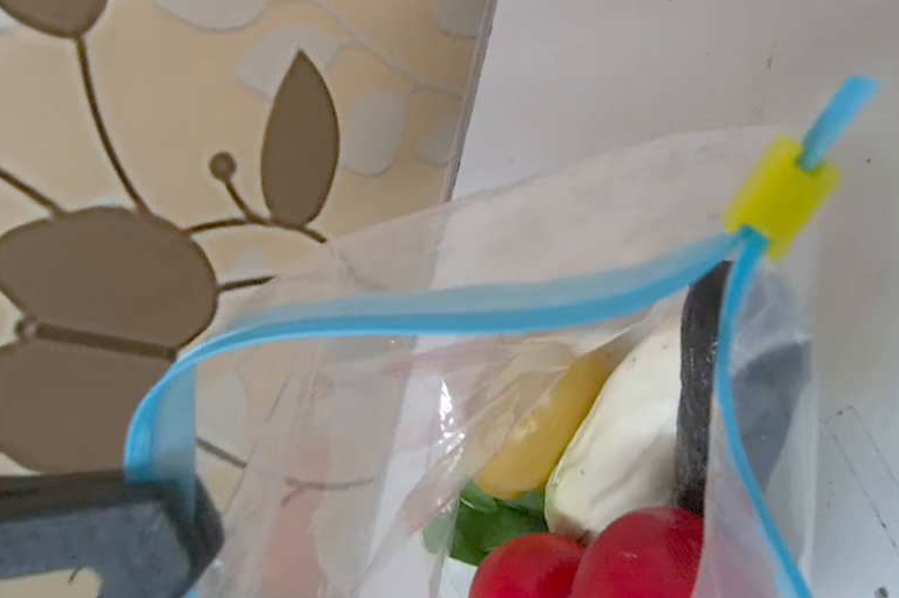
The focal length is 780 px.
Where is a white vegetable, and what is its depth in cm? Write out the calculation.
Pixel: (613, 478)
Edge pixels: (592, 410), (674, 459)
Size in pixels = √((674 − 592)² + (459 − 410)²) = 96 px
True size ≈ 3.6 cm
Depth = focal length × true size / size in pixels = 780 × 3.6 / 96 = 29.2 cm
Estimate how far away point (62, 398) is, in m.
0.457
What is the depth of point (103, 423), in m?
0.472
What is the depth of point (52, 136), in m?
0.444
